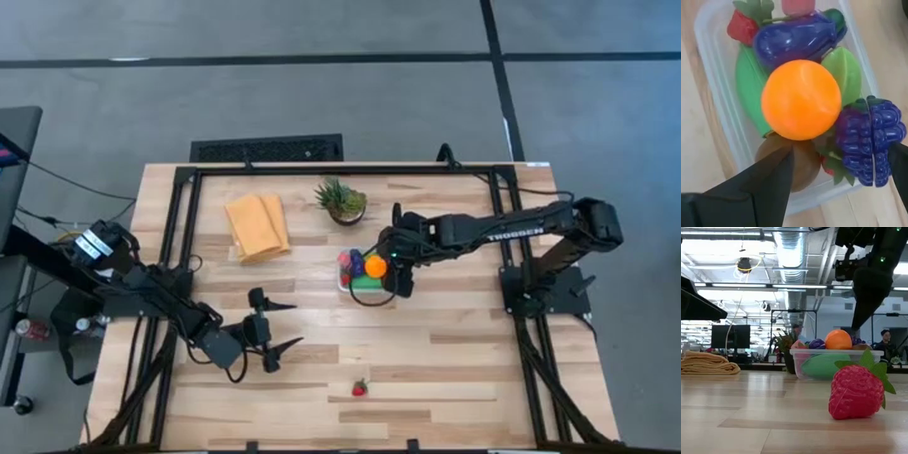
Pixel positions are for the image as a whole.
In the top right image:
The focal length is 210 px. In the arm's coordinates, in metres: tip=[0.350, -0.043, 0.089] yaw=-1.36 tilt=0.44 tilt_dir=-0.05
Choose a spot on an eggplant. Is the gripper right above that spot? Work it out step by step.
Eggplant: pixel (797, 39)
Spot straight below the gripper: (829, 144)
Gap right in the image ≈ -0.025 m
Gap up in the image ≈ 0.071 m
Image right, in the arm's axes = (cos(yaw), sin(yaw)) = (cos(-1.36), sin(-1.36)) = (0.209, -0.978)
Image up, in the arm's axes = (-sin(yaw), cos(yaw)) = (0.978, 0.209)
Move = gap right × image right + gap up × image up = -0.025 × (0.209, -0.978) + 0.071 × (0.978, 0.209) = (0.064, 0.039) m
Target = tip + move = (0.350, -0.043) + (0.064, 0.039) = (0.414, -0.004) m
Length of the move = √(0.064² + 0.039²) = 0.075 m
Lined up (within 0.02 m)? 0.075 ≥ 0.02, so no
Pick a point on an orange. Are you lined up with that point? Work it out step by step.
Orange: pixel (801, 99)
Spot straight below the gripper: (829, 144)
Gap right in the image ≈ -0.023 m
Gap up in the image ≈ 0.027 m
Image right, in the arm's axes = (cos(yaw), sin(yaw)) = (cos(-1.36), sin(-1.36)) = (0.209, -0.978)
Image up, in the arm's axes = (-sin(yaw), cos(yaw)) = (0.978, 0.209)
Move = gap right × image right + gap up × image up = -0.023 × (0.209, -0.978) + 0.027 × (0.978, 0.209) = (0.022, 0.028) m
Target = tip + move = (0.350, -0.043) + (0.022, 0.028) = (0.372, -0.015) m
Length of the move = √(0.022² + 0.028²) = 0.036 m
Lined up (within 0.02 m)? 0.036 ≥ 0.02, so no
